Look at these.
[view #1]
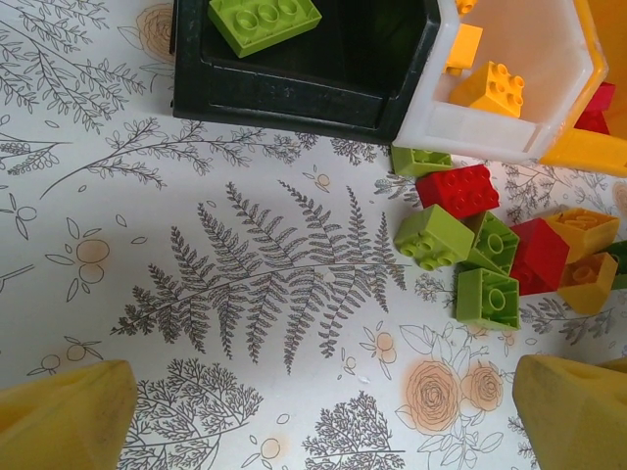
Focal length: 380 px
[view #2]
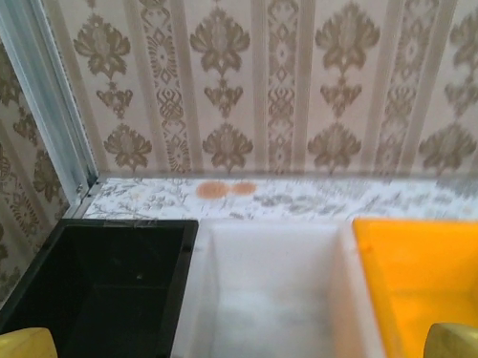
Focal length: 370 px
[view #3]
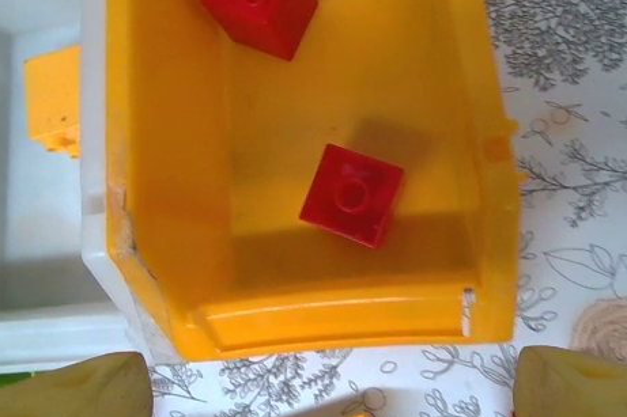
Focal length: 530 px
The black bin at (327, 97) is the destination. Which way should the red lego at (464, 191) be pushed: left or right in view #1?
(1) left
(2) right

(1) left

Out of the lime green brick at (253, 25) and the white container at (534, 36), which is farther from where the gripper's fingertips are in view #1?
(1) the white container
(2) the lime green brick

(1) the white container

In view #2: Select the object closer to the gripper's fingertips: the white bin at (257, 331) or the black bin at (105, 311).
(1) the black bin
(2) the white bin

(2) the white bin

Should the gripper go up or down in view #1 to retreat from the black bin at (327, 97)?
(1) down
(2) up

(1) down

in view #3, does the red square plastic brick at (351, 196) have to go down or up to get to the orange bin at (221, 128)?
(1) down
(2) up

(2) up

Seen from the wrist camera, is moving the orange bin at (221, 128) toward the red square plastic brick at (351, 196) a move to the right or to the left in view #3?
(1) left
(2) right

(2) right

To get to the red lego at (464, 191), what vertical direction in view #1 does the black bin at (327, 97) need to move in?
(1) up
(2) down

(2) down

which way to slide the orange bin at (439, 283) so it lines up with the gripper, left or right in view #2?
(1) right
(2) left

(2) left

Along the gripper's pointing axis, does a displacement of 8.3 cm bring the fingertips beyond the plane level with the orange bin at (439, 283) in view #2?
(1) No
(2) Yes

(1) No

